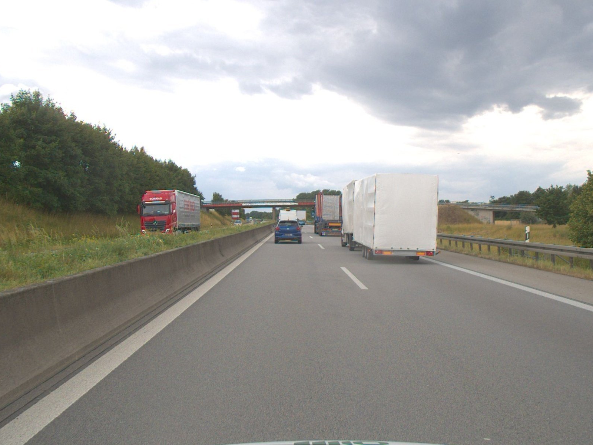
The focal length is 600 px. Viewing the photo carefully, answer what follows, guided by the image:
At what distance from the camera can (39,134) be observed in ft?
184

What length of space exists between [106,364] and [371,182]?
1652 cm

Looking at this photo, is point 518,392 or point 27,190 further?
point 27,190

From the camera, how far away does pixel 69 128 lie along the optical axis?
61.2 meters

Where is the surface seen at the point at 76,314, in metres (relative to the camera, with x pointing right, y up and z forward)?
(-2.54, -1.02, 6.98)

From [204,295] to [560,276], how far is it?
980cm

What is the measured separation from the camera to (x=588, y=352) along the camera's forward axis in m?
6.89

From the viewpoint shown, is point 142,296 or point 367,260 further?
point 367,260

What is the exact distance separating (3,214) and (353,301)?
1672 inches

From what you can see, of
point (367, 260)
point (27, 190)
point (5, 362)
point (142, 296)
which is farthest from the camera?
point (27, 190)

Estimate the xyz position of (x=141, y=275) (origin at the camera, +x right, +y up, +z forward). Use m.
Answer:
(-2.56, -0.84, 9.99)

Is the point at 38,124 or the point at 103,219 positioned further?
the point at 103,219

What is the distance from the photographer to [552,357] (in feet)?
21.7

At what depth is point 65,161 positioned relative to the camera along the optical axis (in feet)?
189

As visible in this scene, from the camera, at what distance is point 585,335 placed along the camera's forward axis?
7.85m

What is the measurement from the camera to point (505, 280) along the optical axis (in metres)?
14.9

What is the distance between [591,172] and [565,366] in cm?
3591

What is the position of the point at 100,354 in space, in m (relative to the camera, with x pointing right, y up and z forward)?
(-2.18, -1.40, 6.72)

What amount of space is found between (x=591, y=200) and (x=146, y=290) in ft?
113

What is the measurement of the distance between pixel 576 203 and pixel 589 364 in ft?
117

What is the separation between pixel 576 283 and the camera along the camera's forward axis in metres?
14.1

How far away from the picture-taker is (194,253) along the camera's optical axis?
15.3 m

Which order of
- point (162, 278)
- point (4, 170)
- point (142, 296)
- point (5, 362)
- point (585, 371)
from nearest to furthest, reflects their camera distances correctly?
point (5, 362)
point (585, 371)
point (142, 296)
point (162, 278)
point (4, 170)
